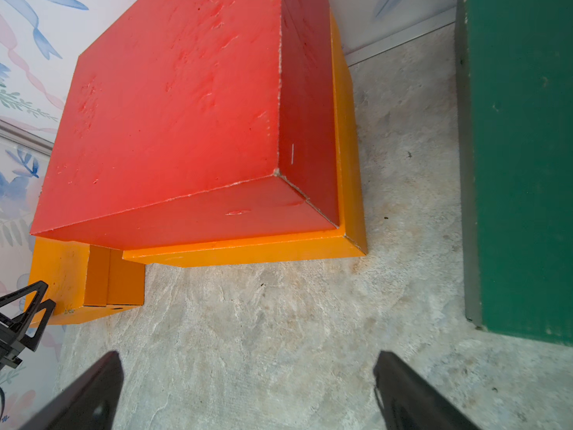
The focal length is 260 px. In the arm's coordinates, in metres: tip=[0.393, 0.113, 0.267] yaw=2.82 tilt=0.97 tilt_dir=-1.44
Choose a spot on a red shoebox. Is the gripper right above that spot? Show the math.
Red shoebox: at (193, 153)
Going straight down, the gripper lands at: (378, 339)
Gap right in the image ≈ -0.060 m
Gap up in the image ≈ 0.113 m
Image right, in the arm's axes = (cos(yaw), sin(yaw)) = (cos(2.82), sin(2.82)) = (-0.949, 0.316)
Image up, in the arm's axes = (-sin(yaw), cos(yaw)) = (-0.316, -0.949)
Move = gap right × image right + gap up × image up = -0.060 × (-0.949, 0.316) + 0.113 × (-0.316, -0.949) = (0.021, -0.126) m
Goal = tip + move = (0.393, 0.113) + (0.021, -0.126) = (0.414, -0.013) m
Distance to move = √(0.021² + (-0.126)²) = 0.128 m
Lined up (within 0.02 m)? 0.128 ≥ 0.02, so no
